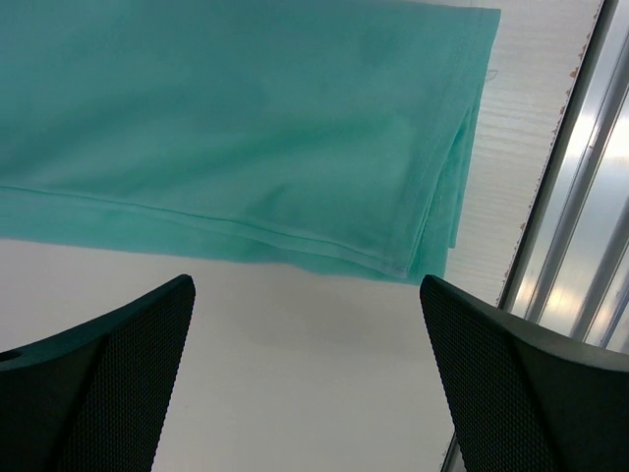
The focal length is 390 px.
Checking: how far is the point at (375, 294) from my camera right now, in centimeters? No need to be exact. Tell me briefly. About 26 cm.
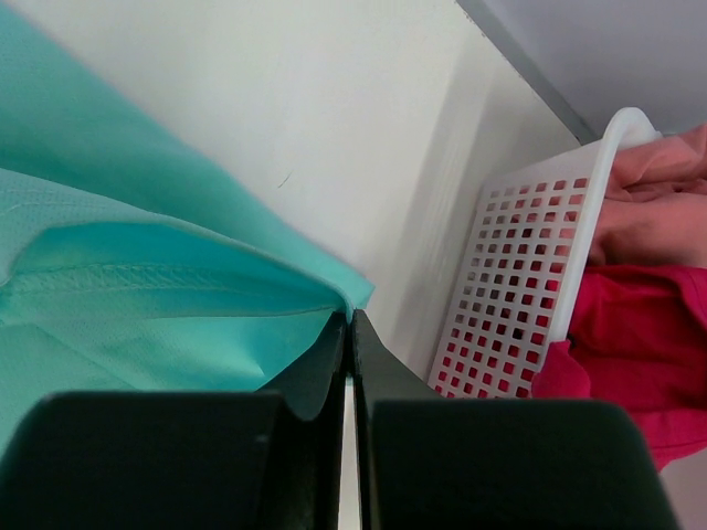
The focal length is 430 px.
Checking: how far is the point at (348, 313) from my camera right now, in centimeters? No need to be exact. Tell me briefly. About 14 cm.
